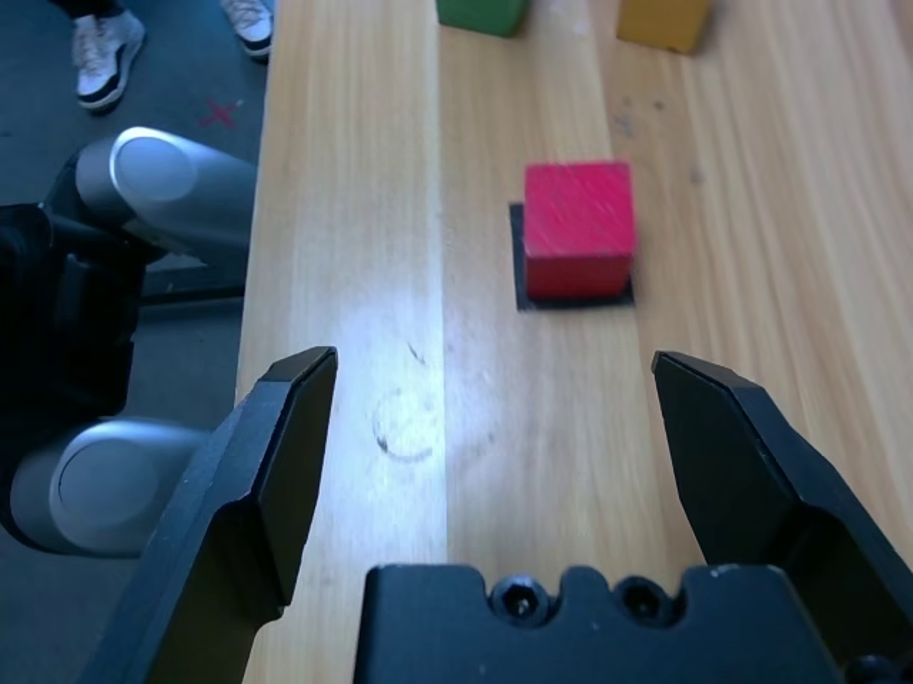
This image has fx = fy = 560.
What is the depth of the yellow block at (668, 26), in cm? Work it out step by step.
Real size ≈ 3.9 cm
Edges: (618, 26), (704, 26)
Size in pixels = 704 − 618 = 86 px
Distance = focal length × real size / size in pixels = 560 × 3.9 / 86 = 25.4 cm
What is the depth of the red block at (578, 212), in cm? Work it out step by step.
Real size ≈ 5.3 cm
Edges: (577, 164), (581, 297)
Size in pixels = √((581 − 577)² + (297 − 164)²) = 133 px
Distance = focal length × real size / size in pixels = 560 × 5.3 / 133 = 22.3 cm
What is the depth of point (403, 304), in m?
0.245
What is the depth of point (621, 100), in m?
0.267
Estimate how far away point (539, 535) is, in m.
0.207
